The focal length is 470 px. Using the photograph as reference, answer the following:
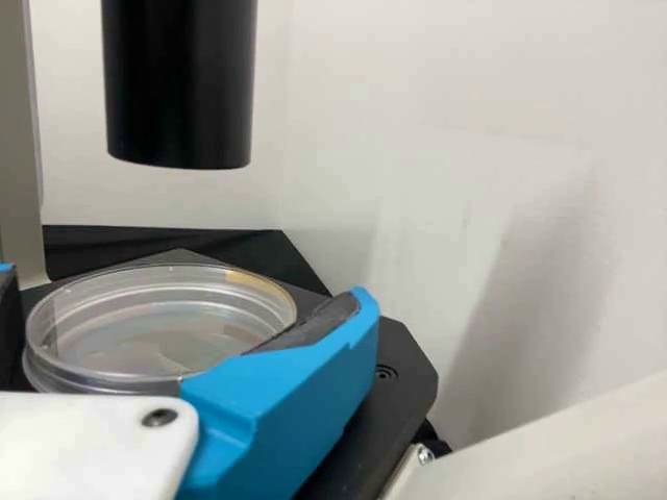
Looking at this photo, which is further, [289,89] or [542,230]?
[289,89]

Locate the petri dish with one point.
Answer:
(157, 324)

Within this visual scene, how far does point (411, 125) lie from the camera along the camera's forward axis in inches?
17.56

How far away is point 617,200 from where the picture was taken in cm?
25.2

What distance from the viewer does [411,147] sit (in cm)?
44.7

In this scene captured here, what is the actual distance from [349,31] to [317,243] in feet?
0.943

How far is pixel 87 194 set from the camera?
73.2 cm

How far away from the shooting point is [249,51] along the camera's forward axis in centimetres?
14.7

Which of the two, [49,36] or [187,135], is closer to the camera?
[187,135]

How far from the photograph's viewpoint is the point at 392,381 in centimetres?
17.2

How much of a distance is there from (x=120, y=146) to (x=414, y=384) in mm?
128

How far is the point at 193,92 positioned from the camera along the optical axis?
139 mm

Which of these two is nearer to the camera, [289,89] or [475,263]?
[475,263]

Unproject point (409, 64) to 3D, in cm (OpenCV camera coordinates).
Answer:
(7.2, -17.5, 44.6)

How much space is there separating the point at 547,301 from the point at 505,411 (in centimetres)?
9.2

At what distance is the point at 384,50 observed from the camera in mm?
489

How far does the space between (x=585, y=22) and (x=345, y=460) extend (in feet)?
0.892

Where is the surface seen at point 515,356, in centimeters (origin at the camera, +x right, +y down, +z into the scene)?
(12.7, 7.5, 32.8)
